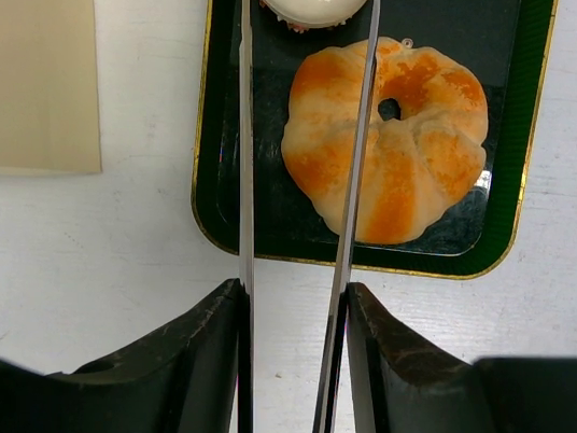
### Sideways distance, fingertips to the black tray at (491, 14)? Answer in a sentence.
The left/right displacement of the black tray at (491, 14) relative to the tool tip is 10.8 centimetres right.

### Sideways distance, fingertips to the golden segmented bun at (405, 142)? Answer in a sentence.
The left/right displacement of the golden segmented bun at (405, 142) relative to the tool tip is 5.0 centimetres right.

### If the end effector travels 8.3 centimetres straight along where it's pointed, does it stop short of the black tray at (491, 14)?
Yep

